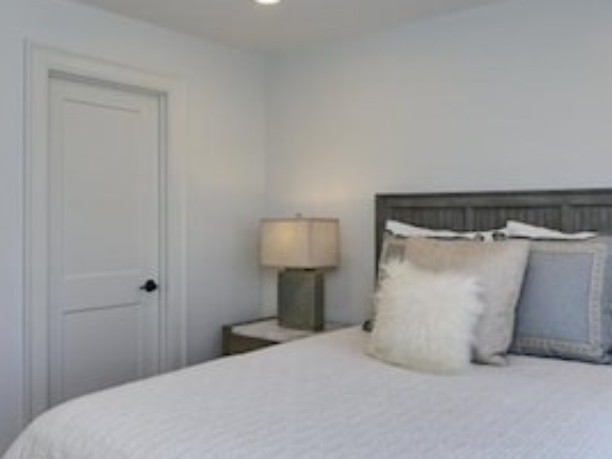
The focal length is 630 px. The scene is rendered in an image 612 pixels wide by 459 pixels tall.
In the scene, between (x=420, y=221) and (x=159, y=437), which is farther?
(x=420, y=221)

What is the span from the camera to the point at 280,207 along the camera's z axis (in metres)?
4.00

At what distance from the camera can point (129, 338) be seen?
11.3ft

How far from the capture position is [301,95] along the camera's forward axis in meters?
3.88

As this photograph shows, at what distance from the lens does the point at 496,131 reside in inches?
119

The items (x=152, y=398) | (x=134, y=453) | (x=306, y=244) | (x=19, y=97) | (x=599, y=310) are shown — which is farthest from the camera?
(x=306, y=244)

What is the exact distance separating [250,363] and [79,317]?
138 centimetres

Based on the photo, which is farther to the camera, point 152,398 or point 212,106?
point 212,106

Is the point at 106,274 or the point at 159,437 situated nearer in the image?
the point at 159,437

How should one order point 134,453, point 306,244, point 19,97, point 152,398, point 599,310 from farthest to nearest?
point 306,244, point 19,97, point 599,310, point 152,398, point 134,453

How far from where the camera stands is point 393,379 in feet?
6.76

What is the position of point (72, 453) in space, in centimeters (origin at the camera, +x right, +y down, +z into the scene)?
(-57, 55, 157)

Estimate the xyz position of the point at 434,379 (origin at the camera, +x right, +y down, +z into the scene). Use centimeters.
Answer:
(42, 49, 206)

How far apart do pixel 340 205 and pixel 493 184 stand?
0.96m

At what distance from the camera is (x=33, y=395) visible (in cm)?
296

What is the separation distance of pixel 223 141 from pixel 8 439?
1.95 meters

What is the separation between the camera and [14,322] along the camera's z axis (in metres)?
2.89

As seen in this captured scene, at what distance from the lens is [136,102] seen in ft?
11.4

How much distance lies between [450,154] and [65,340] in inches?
84.5

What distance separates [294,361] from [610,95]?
5.76 ft

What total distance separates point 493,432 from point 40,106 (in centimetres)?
244

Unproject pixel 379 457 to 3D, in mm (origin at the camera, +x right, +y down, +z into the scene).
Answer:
(164, 502, 1393)

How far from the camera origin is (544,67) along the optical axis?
286cm
